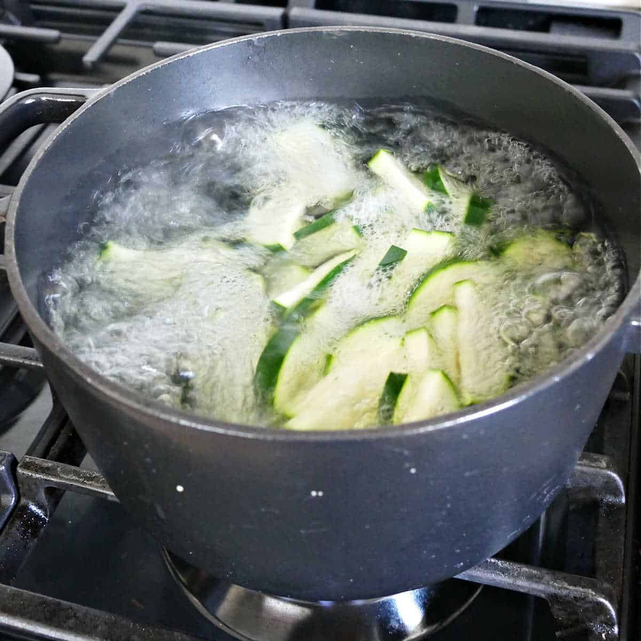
Q: How far away does point (288,261) sit from the point where this was shot? Reply in plain English.
A: Looks like 47.7 cm.
Q: How far into the scene is the zucchini slice near (479,348), counting from the camera? Reply in plain English.
A: 42.7 cm, roughly.
Q: Checking: how far is point (53,550) from my camera right now? Reply in plain English.
A: 46.2 cm or so.
Q: dist point (483,73) to the zucchini slice near (479,348)? Reply in plain English.
A: approx 13.5 cm
Q: How far is it from point (53,550) over to point (120,316)? Reply in plain English.
A: Straight line: 10.3 cm.
Q: From the camera, how far is point (120,316)? Reply in plain English.
A: It's about 45.1 cm away.
